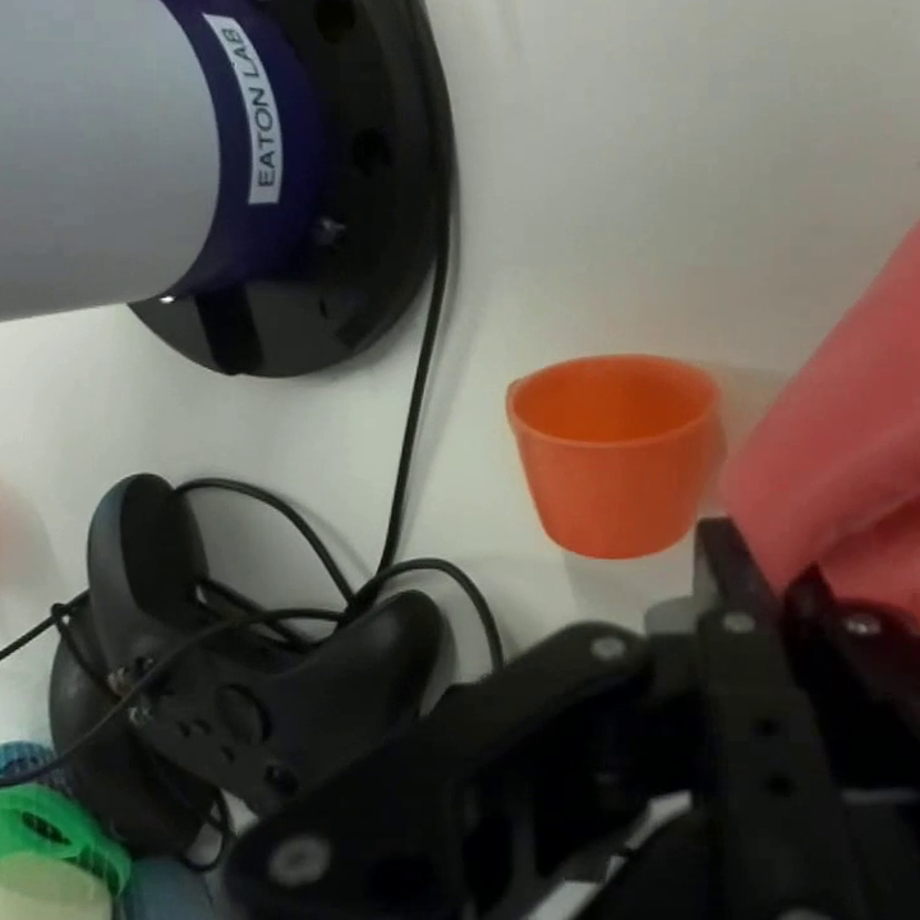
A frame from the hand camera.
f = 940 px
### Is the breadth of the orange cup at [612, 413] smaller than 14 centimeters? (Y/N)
Y

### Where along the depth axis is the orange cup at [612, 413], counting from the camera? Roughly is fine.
Around 28 centimeters.

